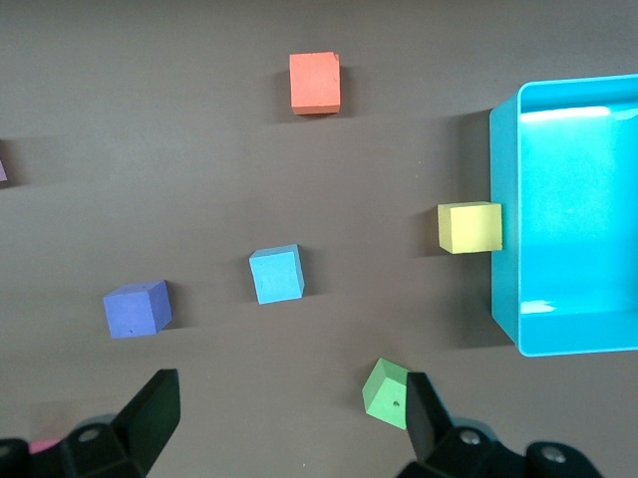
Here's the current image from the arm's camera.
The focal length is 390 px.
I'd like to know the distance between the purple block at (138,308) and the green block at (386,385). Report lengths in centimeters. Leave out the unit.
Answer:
34.7
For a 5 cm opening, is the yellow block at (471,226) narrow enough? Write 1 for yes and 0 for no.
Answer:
0
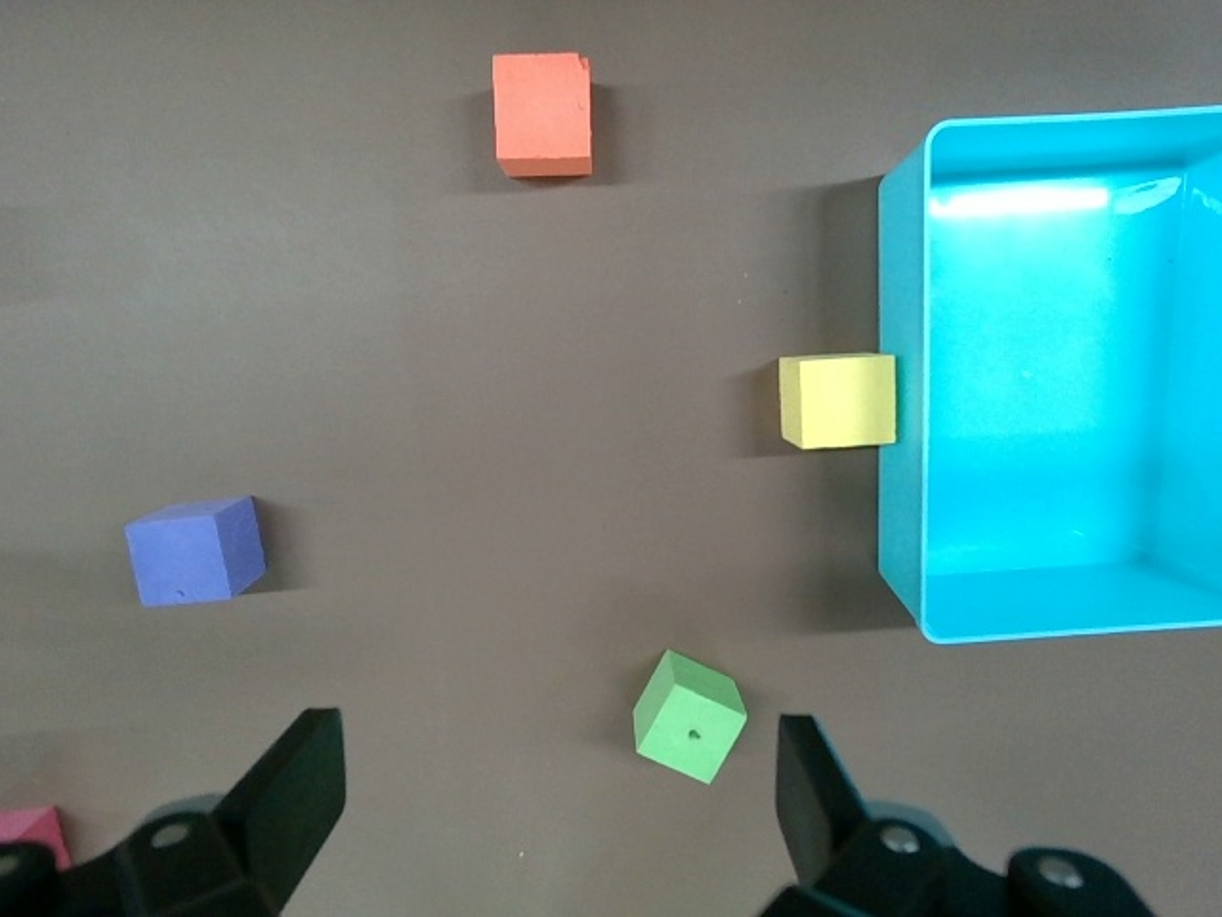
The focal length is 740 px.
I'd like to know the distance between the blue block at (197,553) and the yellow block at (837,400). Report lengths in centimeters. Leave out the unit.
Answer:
44.2
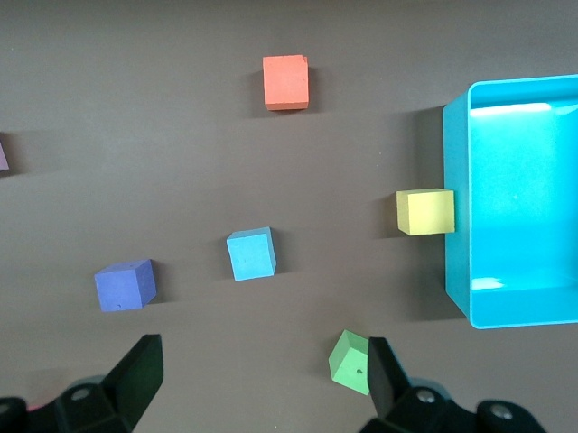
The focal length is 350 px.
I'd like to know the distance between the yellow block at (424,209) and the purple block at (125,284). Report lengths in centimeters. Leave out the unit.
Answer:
44.3
